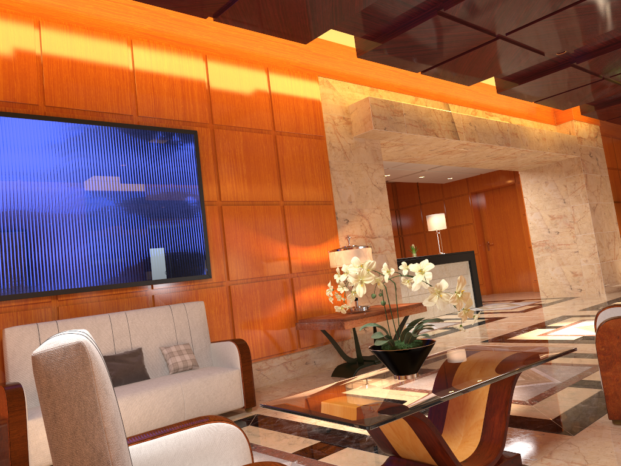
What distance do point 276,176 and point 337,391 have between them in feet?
12.0

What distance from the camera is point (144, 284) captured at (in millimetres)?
4676

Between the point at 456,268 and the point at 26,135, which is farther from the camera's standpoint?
the point at 456,268

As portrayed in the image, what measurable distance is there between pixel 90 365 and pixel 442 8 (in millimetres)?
4652

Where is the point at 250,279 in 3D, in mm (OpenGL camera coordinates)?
(-611, -695, -5501)

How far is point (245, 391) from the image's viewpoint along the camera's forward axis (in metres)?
4.36

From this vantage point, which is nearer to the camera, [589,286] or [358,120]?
[358,120]

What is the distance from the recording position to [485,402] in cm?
272

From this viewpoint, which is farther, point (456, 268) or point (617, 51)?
point (456, 268)

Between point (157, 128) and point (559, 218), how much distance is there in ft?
29.4

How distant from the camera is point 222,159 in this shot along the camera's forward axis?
5.49 m

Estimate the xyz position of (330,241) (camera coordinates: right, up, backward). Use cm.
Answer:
(24, -35, -630)

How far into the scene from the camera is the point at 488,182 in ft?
44.9

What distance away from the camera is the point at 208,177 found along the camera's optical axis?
17.6 feet

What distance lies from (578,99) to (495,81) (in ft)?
5.87

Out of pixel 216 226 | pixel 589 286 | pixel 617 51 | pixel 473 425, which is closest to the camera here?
pixel 473 425

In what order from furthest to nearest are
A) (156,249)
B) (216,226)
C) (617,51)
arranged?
1. (617,51)
2. (216,226)
3. (156,249)

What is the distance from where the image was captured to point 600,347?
120 inches

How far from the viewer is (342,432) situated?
3.53 meters

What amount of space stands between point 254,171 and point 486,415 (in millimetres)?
3697

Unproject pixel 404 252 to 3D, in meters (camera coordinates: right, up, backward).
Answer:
(2.75, -1.21, -15.76)

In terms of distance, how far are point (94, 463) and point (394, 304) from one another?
5.06 m

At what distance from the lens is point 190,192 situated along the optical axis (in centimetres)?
513
